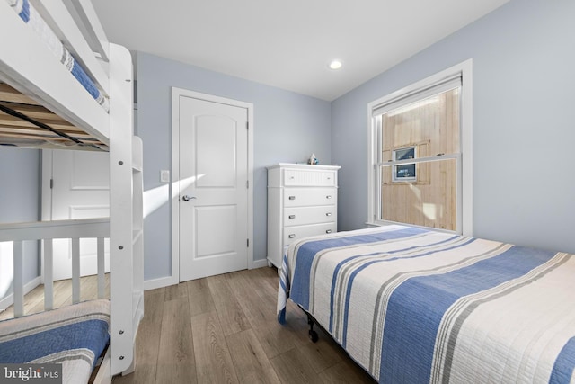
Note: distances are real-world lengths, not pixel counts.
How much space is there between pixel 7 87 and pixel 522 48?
256 centimetres

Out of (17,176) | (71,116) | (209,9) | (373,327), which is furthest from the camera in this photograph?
(17,176)

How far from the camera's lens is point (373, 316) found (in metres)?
0.87

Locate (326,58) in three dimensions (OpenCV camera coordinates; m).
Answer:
(0.40, -1.35, 2.18)

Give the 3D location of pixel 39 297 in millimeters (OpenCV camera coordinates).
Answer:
(-2198, 933, 1917)

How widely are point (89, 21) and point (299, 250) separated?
1.38 meters

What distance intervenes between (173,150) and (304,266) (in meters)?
1.78

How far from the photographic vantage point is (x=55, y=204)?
2.20 metres

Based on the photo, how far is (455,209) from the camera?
1994 millimetres

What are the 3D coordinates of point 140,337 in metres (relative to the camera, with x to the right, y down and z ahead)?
(-0.96, 0.96, 1.42)

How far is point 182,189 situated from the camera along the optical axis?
89.0 inches

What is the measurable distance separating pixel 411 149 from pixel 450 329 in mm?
2079

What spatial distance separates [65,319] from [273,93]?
2688mm

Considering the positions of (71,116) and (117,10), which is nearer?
(71,116)

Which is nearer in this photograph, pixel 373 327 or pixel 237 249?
pixel 373 327

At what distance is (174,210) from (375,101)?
8.30ft

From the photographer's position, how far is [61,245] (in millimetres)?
2246

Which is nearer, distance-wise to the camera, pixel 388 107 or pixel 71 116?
pixel 71 116

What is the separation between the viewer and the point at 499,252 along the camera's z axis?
4.18 feet

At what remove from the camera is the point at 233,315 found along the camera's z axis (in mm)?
1659

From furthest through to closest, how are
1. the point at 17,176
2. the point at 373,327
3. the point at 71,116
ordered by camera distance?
1. the point at 17,176
2. the point at 373,327
3. the point at 71,116

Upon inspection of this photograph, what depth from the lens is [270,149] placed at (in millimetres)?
2756

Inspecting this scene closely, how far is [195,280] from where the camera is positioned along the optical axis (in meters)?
2.30
